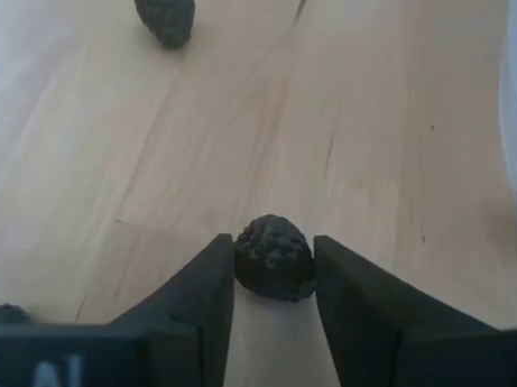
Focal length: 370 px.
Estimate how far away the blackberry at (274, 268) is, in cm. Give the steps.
Actual span ≈ 2.2 cm
Opposite edges: (274, 215), (274, 298)
Span in pixels = 298 - 215 = 83 px
Depth = focal length * actual span / span in pixels = 370 * 2.2 / 83 = 9.8 cm
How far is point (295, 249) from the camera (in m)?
0.093
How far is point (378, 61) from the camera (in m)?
0.137
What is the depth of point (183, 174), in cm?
11.8
